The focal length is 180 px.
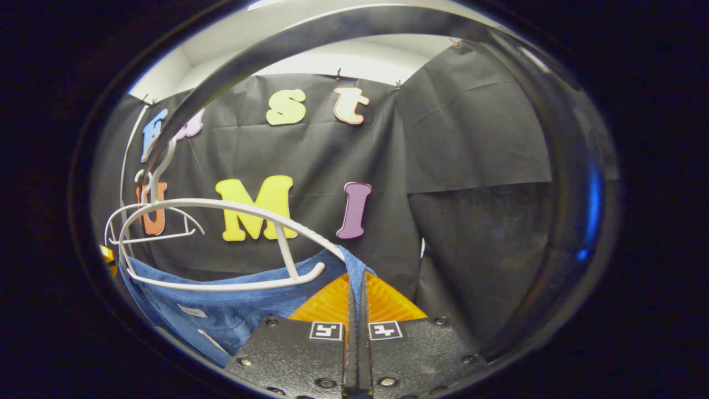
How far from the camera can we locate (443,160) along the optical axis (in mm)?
665

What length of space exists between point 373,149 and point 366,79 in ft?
2.009

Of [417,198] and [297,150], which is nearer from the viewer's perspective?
[297,150]

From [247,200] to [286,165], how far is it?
0.753 ft

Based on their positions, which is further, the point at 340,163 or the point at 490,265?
the point at 340,163

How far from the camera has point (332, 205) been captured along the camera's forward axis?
0.748m

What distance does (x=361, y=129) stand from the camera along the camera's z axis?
0.840 metres

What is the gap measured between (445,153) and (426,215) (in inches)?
13.46

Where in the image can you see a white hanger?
(221, 243)

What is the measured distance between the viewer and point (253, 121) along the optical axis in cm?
63.0

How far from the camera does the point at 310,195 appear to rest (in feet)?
2.358

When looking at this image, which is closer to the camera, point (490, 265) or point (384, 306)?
point (384, 306)

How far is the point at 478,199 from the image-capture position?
518 millimetres

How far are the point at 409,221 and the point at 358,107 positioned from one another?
75.0cm

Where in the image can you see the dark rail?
(332, 28)

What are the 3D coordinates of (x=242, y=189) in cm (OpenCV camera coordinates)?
(-45.3, -6.7, 60.6)

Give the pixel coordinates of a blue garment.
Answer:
[238,310]

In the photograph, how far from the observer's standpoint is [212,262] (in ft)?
1.796

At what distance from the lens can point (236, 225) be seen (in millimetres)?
602

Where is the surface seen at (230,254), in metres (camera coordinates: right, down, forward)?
(-0.529, 0.244, 0.585)
